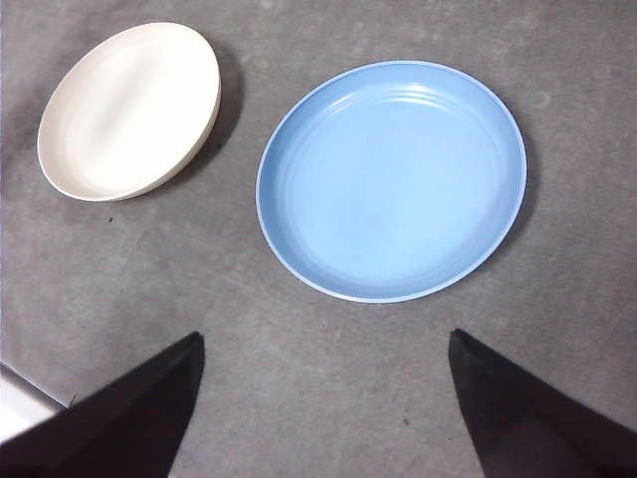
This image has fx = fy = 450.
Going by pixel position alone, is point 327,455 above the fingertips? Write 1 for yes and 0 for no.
0.
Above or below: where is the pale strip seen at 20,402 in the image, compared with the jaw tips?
In the image, the pale strip seen at 20,402 is below the jaw tips.
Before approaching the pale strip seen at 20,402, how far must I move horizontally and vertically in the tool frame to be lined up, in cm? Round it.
Go 26cm to the left and 19cm down.
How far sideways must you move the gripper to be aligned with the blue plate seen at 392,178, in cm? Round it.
I'd say 5cm to the right.
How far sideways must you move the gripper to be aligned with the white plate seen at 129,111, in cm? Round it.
I'd say 20cm to the left.
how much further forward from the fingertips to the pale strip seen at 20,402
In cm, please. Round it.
Still 20cm.
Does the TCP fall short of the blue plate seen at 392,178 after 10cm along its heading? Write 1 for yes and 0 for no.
1
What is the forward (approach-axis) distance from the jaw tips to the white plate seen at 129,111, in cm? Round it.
Estimated 37cm.
